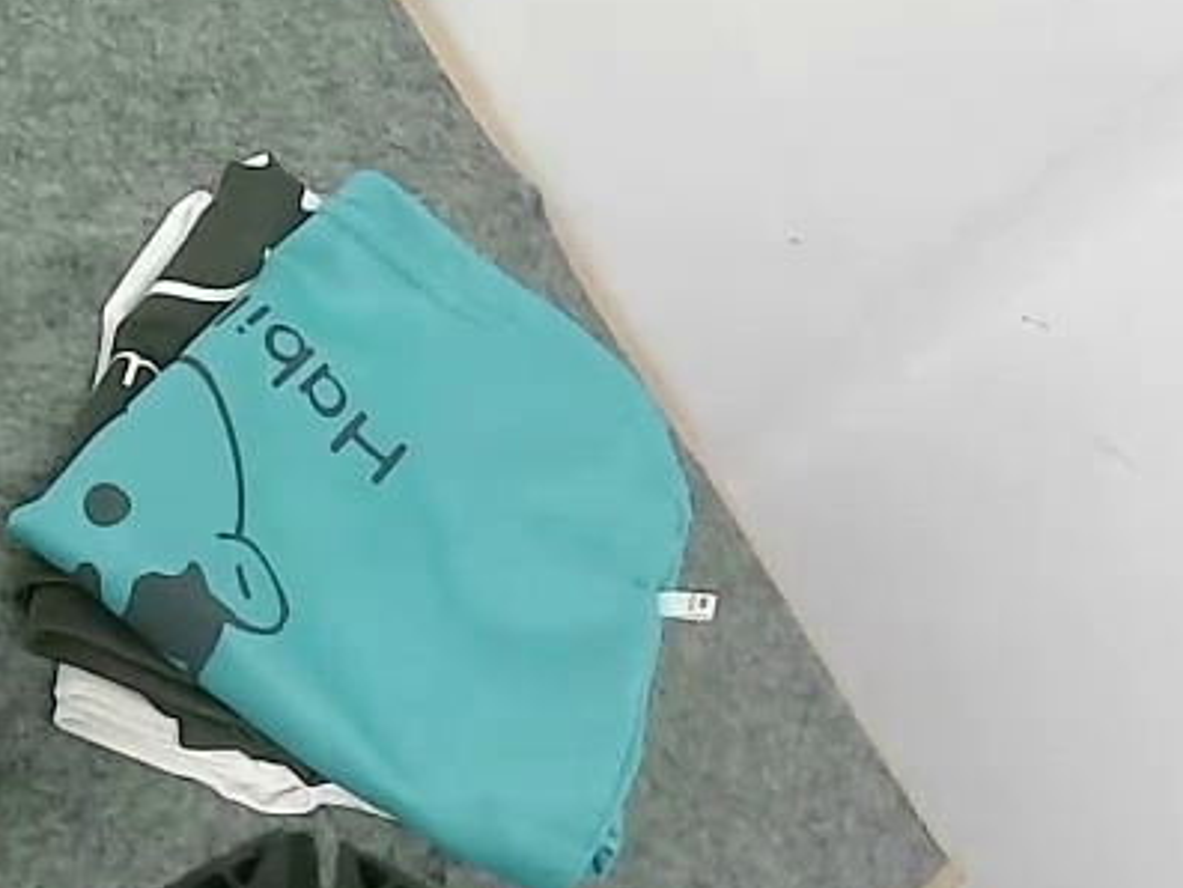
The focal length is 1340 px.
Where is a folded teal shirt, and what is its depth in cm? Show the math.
Position in the image: (394, 534)
Opposite edges: (191, 349), (645, 706)
Span in the image = sqrt((645 - 191)^2 + (706 - 349)^2) = 578 px
Real span: about 13.9 cm
Depth = focal length * real span / span in the image = 1340 * 13.9 / 578 = 32.2 cm
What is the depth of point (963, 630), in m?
0.499
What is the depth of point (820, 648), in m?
0.533
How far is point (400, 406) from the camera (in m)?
0.337
